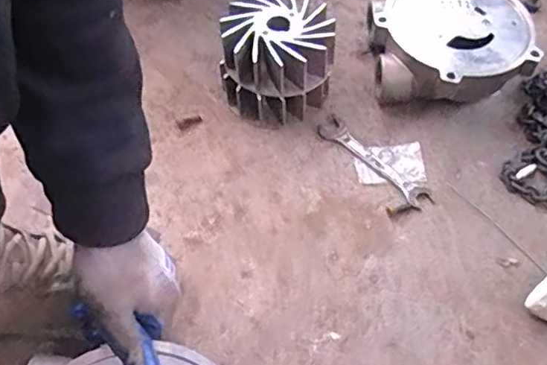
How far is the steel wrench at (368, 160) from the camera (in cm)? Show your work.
Edge pixels: (317, 128), (421, 210)
Actual span across the line of sight ≈ 16.6 cm
Apparent span = √((421 − 317)² + (210 − 128)²) = 132 px
Focal length ≈ 560 px
Distance = focal length × actual span ÷ apparent span = 560 × 16.6 ÷ 132 = 70.4 cm
